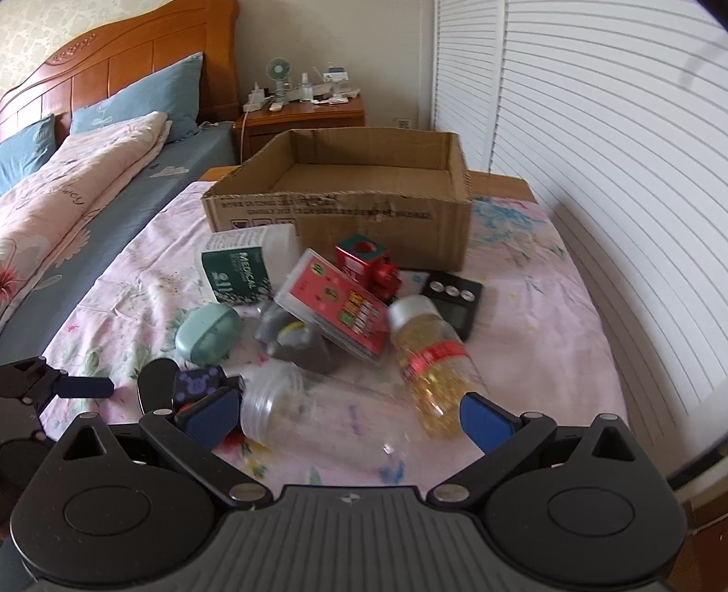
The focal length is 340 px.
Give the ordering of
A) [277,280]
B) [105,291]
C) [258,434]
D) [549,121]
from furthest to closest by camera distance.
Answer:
[549,121], [105,291], [277,280], [258,434]

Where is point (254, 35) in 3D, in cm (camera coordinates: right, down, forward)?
(-46.0, -114.5, 113.3)

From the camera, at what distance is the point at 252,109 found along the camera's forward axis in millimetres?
1177

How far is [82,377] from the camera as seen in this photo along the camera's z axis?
0.198 meters

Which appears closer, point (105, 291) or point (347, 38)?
point (105, 291)

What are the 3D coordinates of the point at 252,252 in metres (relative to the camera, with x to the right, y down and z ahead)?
(-0.088, -0.035, 0.261)

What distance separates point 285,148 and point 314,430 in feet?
1.342

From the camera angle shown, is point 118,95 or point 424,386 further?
point 118,95

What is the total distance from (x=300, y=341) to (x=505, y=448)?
0.167 m

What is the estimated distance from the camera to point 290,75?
1.276 meters

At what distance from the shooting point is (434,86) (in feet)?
4.311

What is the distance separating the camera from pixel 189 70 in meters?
1.003

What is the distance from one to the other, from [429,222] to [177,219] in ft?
1.164

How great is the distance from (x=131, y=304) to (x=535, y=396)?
38.9 centimetres

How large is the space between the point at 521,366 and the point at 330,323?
148 millimetres

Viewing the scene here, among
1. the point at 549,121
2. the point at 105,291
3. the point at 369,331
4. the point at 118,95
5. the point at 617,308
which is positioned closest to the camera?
the point at 369,331

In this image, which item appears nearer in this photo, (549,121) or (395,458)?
(395,458)

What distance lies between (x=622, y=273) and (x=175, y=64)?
1.554m

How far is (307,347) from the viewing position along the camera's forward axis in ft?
0.717

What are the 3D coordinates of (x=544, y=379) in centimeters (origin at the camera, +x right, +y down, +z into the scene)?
(13.7, 6.1, 23.0)

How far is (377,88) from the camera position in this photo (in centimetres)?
137.9

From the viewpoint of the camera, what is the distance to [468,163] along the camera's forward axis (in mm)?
1055

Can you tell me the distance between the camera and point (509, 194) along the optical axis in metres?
0.462
